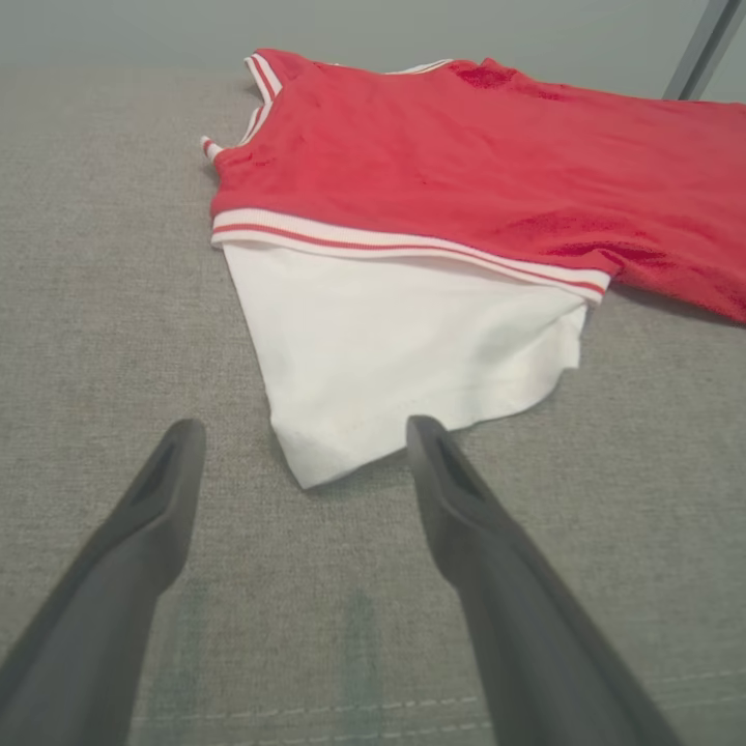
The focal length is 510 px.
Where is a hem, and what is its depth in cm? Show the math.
Position in the image: (244, 226)
Edges: (214, 224), (608, 283)
Size in the image = sqrt((608 - 214)**2 + (283 - 224)**2) = 398 px
Actual size ~ 16.0 cm
Depth = focal length * actual size / size in the image = 510 * 16.0 / 398 = 20.5 cm
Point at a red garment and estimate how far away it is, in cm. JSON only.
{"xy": [566, 184], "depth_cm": 26.1}
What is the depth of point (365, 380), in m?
0.163
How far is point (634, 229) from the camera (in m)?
0.225
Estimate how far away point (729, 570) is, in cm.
15.5
